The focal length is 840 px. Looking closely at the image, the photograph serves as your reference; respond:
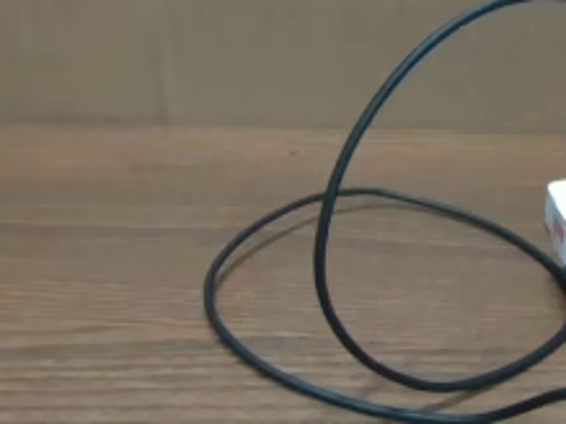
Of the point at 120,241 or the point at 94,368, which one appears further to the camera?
the point at 120,241

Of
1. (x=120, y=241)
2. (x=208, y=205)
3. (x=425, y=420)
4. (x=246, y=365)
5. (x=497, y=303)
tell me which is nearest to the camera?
(x=425, y=420)

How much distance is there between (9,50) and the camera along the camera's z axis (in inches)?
25.08

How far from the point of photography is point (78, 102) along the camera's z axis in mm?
651

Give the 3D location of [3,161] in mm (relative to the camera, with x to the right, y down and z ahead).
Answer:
(-198, -36, 596)

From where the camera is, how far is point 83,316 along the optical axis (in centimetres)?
43.4

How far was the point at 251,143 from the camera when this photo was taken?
24.12 inches

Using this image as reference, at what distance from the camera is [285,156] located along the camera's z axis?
23.38 inches

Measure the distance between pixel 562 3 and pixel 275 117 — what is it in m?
0.221

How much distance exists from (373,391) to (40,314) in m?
0.177

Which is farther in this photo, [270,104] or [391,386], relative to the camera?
[270,104]

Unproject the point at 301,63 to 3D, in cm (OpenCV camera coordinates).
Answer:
(1.3, -11.0, 61.3)

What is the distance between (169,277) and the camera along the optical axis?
46.3 cm

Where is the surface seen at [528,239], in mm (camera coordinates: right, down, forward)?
(143, 15, 488)

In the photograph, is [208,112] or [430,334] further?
[208,112]

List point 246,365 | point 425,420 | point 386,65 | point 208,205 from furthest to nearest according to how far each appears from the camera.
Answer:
point 386,65
point 208,205
point 246,365
point 425,420

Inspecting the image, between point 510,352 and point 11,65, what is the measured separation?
437mm

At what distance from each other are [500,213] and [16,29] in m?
0.379

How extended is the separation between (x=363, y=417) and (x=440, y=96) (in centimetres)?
31.0

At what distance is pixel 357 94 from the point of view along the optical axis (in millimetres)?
620

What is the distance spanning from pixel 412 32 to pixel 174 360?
0.309 metres

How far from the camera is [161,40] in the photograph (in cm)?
61.8

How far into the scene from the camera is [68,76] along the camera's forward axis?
642mm
